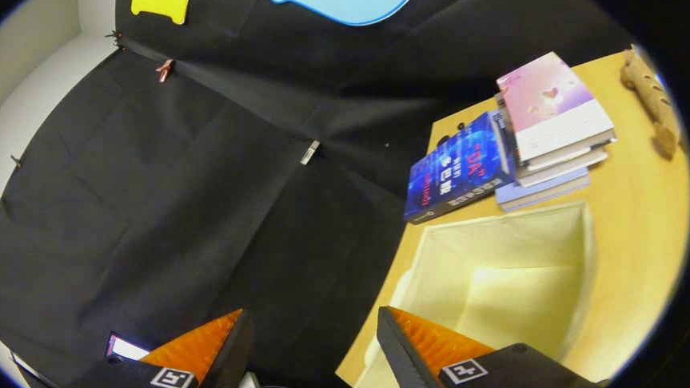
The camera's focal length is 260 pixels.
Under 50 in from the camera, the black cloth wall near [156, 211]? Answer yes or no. Yes
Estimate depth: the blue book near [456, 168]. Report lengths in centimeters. 48.8
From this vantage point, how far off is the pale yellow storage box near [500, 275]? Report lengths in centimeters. 32.5
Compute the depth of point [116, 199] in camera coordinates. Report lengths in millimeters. 647
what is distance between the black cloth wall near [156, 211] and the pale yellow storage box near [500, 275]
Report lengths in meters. 0.940
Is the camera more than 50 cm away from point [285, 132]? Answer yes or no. Yes
